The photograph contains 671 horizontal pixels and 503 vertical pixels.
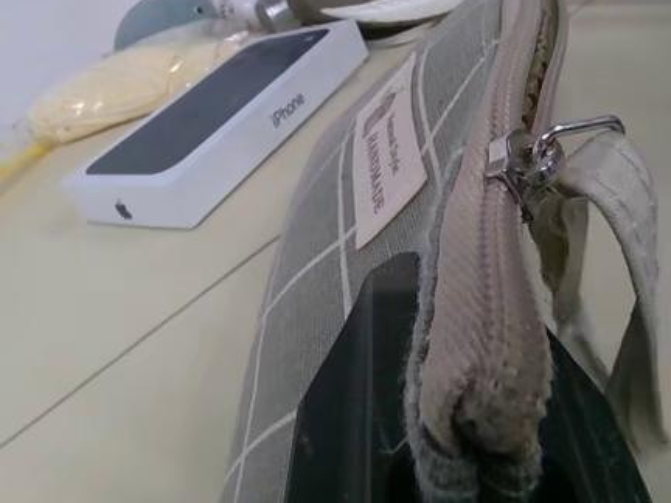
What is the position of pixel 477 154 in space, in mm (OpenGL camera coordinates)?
(18, 12, -77)

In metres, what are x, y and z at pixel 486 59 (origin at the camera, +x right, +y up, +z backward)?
(0.031, 0.039, -0.122)

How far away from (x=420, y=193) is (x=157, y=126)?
26.6 cm

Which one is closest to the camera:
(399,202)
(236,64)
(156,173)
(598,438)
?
(598,438)

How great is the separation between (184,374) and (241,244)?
71mm

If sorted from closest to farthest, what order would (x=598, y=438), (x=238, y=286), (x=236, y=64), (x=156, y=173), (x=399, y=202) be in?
(x=598, y=438) → (x=399, y=202) → (x=238, y=286) → (x=156, y=173) → (x=236, y=64)

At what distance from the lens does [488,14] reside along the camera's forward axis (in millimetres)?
132

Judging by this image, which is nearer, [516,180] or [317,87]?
[516,180]

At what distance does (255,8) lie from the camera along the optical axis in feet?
1.66

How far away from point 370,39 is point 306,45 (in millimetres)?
53

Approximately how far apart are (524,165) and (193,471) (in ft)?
0.44

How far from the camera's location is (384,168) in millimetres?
134

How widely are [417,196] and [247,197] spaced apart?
0.614 ft

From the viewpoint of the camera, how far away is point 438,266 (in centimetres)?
6.9

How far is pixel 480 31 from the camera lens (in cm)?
13.0

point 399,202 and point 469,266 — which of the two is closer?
point 469,266

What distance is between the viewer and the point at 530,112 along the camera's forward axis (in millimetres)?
84

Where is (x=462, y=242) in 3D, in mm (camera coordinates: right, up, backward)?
(14, 1, -67)

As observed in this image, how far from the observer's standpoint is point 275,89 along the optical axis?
32.8cm

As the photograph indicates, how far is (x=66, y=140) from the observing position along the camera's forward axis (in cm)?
48.2

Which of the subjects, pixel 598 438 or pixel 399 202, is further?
pixel 399 202

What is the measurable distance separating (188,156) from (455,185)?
0.780 feet

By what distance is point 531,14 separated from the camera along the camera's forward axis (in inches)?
4.02
